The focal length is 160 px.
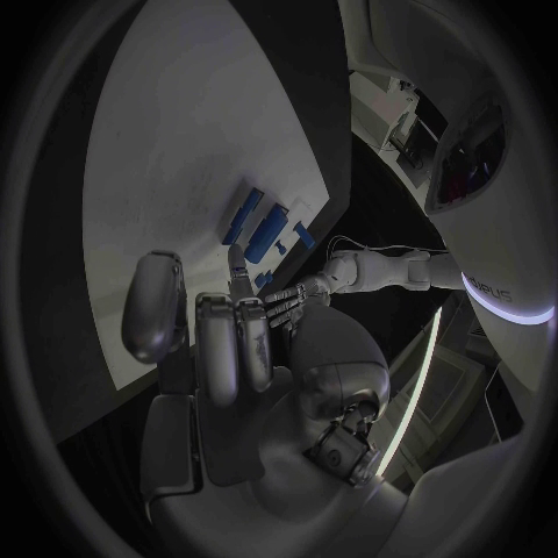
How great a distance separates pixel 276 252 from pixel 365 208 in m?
1.237

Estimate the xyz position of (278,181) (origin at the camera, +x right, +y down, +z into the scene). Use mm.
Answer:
(3, -88, 165)

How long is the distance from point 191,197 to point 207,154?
0.028 meters

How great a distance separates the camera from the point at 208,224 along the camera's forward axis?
133mm

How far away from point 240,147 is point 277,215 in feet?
0.239

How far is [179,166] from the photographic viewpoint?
0.077m

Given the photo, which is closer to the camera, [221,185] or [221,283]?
[221,185]

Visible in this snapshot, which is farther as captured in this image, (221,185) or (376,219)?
(376,219)

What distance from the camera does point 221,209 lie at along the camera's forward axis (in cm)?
13.3

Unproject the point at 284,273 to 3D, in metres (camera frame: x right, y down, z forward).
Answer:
(0.031, -0.013, 0.561)

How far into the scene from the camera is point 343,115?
15.6 centimetres

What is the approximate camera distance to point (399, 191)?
1.043 m

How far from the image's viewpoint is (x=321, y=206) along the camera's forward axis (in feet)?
1.133

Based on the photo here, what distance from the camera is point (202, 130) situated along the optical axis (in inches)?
2.84

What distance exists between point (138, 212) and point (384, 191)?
1564mm

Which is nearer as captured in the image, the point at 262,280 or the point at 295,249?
the point at 262,280

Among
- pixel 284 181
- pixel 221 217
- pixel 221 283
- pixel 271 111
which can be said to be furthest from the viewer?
pixel 221 283

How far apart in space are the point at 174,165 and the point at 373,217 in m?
1.457

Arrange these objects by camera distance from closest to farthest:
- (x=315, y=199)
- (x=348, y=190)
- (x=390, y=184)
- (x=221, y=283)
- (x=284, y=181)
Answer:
(x=284, y=181) < (x=221, y=283) < (x=315, y=199) < (x=348, y=190) < (x=390, y=184)

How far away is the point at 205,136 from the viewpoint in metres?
0.076

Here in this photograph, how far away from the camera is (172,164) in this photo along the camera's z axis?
7.2cm

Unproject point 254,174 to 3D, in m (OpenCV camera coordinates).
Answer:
(-0.020, -0.077, 0.132)

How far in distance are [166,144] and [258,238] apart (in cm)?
11.9
